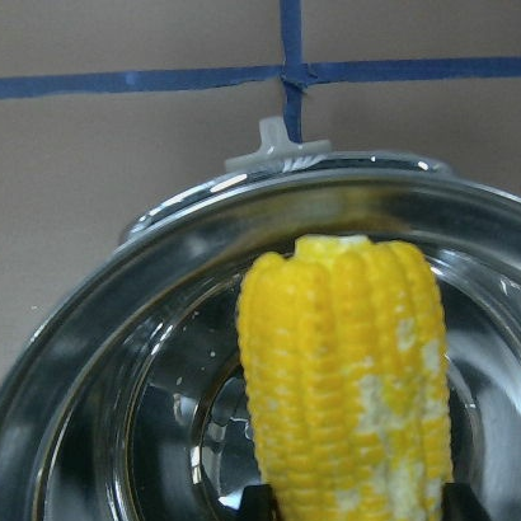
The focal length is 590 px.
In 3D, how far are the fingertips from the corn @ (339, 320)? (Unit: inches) Distance is 2.3 in.
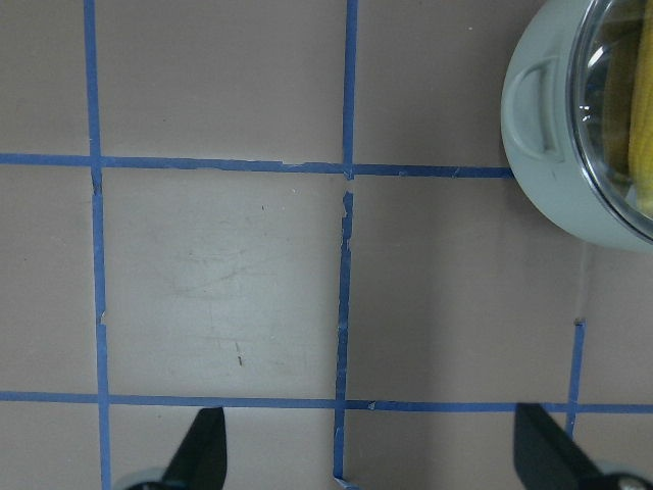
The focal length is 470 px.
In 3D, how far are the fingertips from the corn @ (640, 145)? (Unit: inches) Distance is 13.7 in.
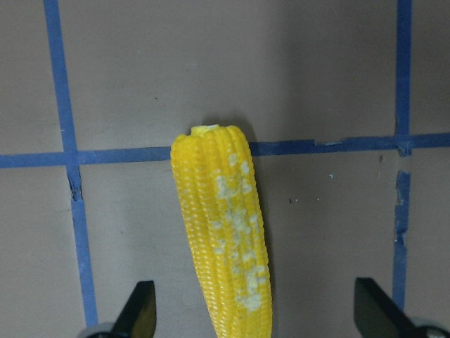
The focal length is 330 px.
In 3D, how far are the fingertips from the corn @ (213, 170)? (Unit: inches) Distance is 2.7 in.
